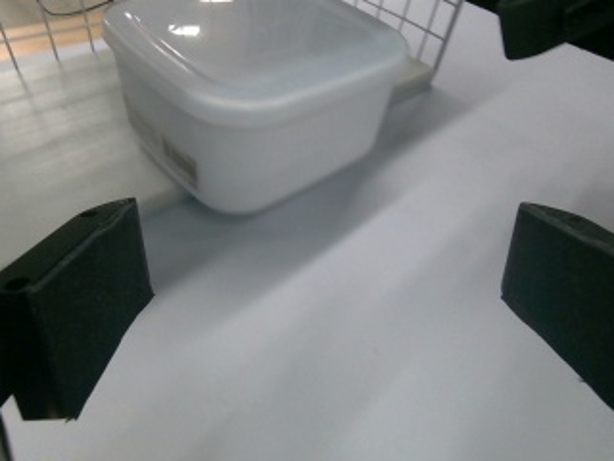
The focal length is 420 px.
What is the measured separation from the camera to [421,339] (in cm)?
18.6

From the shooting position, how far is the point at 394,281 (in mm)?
206

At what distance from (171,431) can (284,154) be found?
0.118m

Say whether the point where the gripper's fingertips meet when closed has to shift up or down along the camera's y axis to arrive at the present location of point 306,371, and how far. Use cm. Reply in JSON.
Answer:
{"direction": "down", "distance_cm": 5.5}

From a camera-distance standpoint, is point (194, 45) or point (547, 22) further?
point (194, 45)

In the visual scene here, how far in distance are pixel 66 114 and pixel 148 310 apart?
140 millimetres

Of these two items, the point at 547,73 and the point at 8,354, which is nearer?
the point at 8,354

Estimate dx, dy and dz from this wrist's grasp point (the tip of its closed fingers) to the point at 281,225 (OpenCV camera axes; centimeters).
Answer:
(-2.1, -0.5, 10.9)

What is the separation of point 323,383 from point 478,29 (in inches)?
17.57

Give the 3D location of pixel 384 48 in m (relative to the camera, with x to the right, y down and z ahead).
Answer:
(0.037, -0.085, 0.197)

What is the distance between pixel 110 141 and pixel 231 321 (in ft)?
0.413

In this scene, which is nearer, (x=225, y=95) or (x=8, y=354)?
(x=8, y=354)

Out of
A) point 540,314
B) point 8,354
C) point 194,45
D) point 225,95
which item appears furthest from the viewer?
point 194,45

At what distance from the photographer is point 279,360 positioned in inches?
6.70

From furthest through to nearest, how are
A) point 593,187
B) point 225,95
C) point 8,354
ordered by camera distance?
1. point 593,187
2. point 225,95
3. point 8,354

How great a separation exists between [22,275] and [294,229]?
16.0 cm

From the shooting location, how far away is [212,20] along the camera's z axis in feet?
0.660

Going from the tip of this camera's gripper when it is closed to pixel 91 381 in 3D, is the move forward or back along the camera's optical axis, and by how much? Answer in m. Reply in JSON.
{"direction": "back", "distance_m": 0.037}

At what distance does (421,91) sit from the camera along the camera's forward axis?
1.113 feet

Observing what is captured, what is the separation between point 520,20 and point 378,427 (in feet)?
0.548

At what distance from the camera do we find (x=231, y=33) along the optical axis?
0.199 meters

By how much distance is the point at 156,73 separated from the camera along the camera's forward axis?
0.159 m

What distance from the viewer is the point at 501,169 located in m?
0.284

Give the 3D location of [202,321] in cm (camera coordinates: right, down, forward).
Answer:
(-4.5, 3.9, 17.7)

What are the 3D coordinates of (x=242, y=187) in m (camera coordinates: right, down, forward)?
(-0.029, -0.019, 0.186)

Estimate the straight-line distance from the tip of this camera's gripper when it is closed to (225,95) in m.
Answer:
0.075

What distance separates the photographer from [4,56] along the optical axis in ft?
0.906
